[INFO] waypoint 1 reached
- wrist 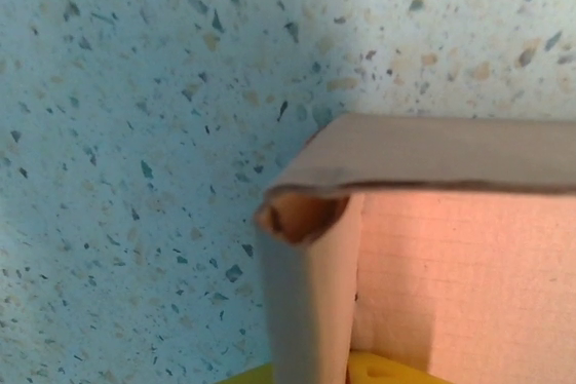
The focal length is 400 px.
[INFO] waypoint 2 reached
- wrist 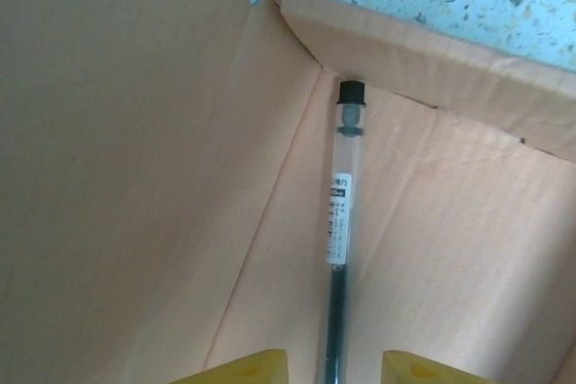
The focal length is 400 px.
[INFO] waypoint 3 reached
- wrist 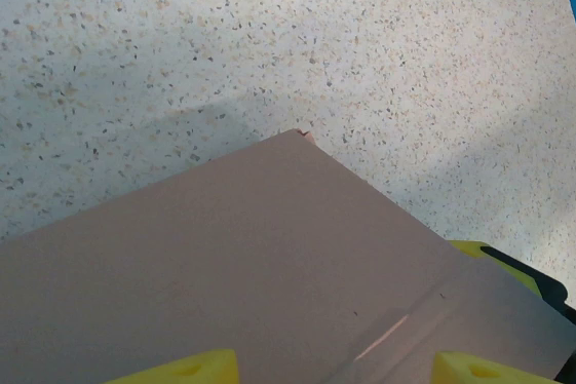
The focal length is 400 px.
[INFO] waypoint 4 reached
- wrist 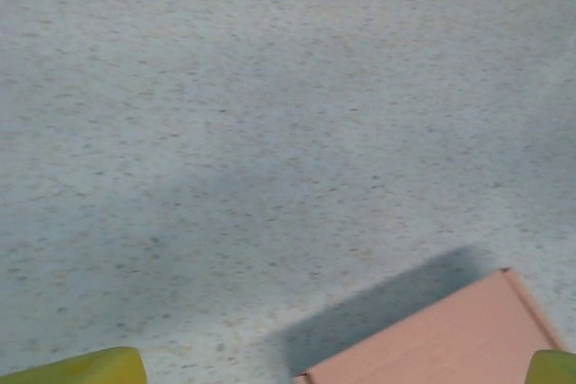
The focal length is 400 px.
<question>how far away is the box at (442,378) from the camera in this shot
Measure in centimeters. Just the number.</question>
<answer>22.1</answer>
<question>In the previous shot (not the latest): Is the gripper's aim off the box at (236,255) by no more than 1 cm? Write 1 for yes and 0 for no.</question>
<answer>0</answer>
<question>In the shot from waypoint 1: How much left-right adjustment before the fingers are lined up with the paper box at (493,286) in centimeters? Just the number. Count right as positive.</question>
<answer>+3.1</answer>
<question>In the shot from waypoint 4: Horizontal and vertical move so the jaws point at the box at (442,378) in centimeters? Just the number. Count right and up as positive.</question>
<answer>(+6.0, -10.4)</answer>
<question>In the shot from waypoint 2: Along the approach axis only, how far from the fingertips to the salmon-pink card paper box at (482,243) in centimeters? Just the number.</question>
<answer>3.5</answer>
